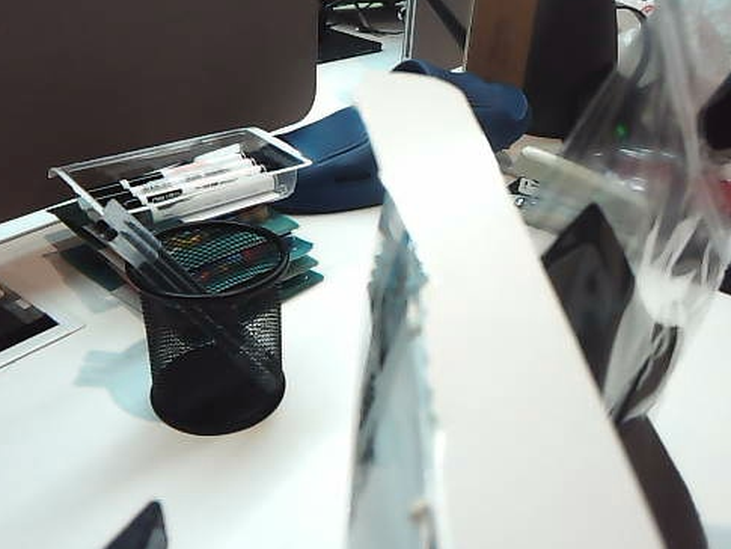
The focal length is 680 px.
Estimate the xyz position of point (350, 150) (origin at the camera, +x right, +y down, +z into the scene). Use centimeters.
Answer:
(-1.4, -11.9, 65.2)

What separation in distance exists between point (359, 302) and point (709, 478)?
0.258 metres

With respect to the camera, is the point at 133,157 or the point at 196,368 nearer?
the point at 196,368

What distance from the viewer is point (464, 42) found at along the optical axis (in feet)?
2.722

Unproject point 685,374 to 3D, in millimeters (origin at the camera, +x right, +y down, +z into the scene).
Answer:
(217, 68, 472)

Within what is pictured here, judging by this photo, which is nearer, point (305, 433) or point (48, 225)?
point (305, 433)

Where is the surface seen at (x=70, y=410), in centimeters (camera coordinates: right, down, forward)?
(-17.9, 8.3, 41.8)

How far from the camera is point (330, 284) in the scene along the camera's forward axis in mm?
549

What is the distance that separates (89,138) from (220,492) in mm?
363

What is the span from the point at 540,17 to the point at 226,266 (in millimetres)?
545

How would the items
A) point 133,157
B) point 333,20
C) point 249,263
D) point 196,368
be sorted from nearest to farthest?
point 196,368
point 249,263
point 133,157
point 333,20

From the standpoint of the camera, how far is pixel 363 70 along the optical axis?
1086mm

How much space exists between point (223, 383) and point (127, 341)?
0.106 metres

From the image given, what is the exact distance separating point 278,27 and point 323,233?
0.248 m

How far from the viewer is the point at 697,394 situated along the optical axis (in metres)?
0.455

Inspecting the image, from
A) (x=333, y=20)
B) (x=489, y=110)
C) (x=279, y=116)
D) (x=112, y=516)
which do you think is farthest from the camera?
(x=333, y=20)

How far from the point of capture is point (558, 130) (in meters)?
0.854

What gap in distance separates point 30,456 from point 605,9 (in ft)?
2.486

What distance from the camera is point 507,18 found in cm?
74.9

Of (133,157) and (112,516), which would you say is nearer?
(112,516)

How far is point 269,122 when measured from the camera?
761 mm

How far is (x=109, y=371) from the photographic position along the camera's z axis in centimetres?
45.0

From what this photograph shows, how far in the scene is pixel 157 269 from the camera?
0.379 meters
